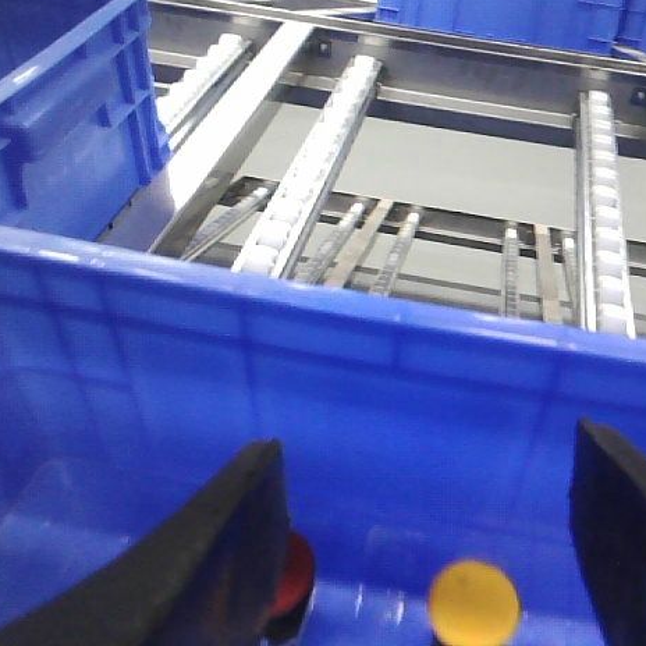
### To pass between the red button at [297, 584] and the yellow button at [475, 606] without going around either, which side of the red button at [297, 584] should the fingers skim past, right or left?
Right

### With x increasing toward the image's left edge, which of the red button at [297, 584] or the yellow button at [475, 606] has the smaller x?
The yellow button

